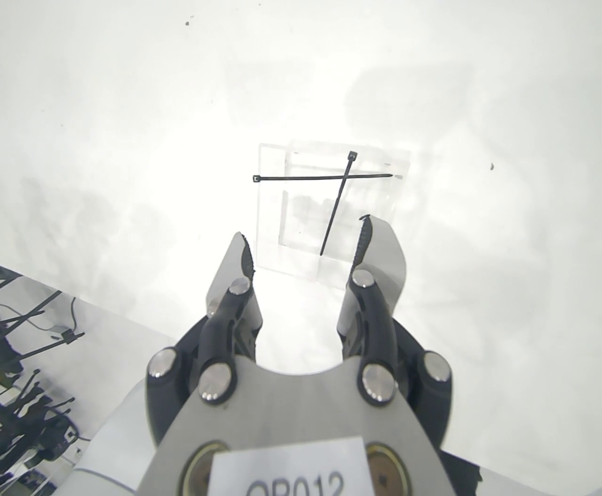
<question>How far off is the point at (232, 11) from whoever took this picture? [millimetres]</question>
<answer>That's 150 mm.</answer>
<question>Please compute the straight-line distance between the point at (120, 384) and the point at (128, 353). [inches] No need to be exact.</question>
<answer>roughly 29 in</answer>
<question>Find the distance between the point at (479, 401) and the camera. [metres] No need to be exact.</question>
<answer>0.20 m or so.</answer>
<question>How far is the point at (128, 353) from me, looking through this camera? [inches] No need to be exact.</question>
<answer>Somewhere near 75 in.</answer>
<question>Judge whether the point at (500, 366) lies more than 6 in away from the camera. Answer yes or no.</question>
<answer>Yes.</answer>
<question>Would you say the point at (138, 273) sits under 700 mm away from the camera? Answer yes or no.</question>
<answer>Yes.</answer>
